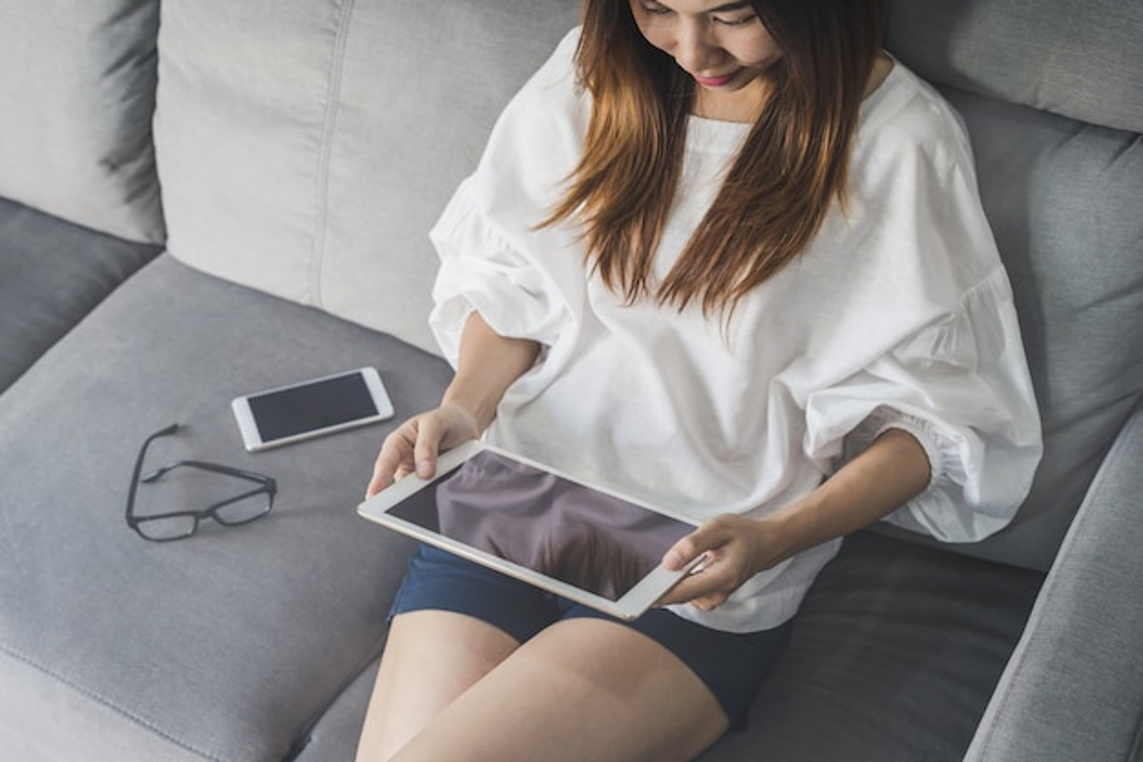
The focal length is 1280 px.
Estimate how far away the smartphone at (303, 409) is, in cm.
161.1
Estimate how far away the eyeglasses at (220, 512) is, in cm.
147.6
